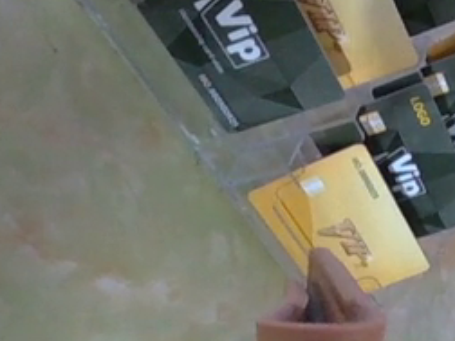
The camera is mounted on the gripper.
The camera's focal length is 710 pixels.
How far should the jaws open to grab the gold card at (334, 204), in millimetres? Approximately 54 millimetres.
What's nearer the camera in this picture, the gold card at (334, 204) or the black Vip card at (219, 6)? The black Vip card.
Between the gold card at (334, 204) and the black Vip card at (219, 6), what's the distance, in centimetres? Approximately 10.1 centimetres.
